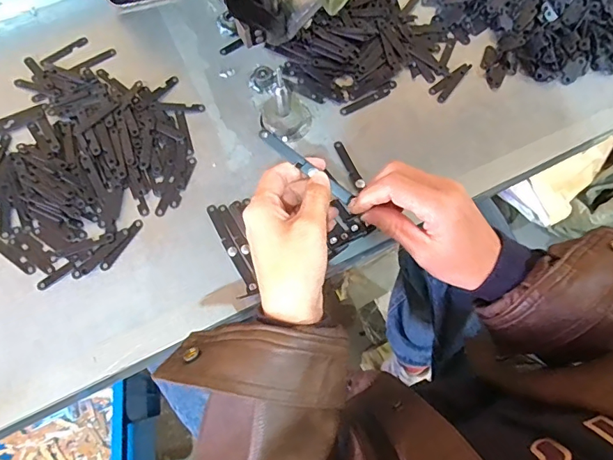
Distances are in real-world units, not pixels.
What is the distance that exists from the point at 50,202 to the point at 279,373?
28.1 centimetres

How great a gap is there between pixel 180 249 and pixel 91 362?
0.374 feet

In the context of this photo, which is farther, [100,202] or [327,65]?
[327,65]

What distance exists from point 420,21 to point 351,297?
2.331 ft

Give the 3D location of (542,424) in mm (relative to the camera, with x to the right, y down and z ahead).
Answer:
(132, 109, 255)

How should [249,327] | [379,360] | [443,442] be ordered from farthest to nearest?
[379,360] → [249,327] → [443,442]

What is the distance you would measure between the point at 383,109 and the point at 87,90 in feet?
0.958

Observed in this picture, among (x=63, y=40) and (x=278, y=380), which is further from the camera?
(x=63, y=40)

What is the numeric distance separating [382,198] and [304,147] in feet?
0.501

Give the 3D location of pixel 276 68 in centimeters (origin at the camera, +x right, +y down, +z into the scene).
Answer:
(-3.0, -16.2, 46.6)

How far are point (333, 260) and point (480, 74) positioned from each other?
0.247m

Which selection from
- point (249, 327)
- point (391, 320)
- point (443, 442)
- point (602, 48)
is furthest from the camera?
point (391, 320)

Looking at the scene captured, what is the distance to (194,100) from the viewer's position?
0.456m

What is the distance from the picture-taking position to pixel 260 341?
0.899ft

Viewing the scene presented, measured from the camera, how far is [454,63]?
469 mm

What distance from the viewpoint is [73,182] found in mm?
422

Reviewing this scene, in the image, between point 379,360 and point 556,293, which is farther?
point 379,360

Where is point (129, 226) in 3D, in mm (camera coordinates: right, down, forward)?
(-157, -3, 414)

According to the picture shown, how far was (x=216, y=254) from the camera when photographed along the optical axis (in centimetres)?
40.4

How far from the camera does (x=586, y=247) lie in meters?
0.310

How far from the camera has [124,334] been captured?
385 millimetres

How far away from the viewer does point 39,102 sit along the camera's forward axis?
1.513ft

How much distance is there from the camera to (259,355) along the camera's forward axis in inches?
10.64
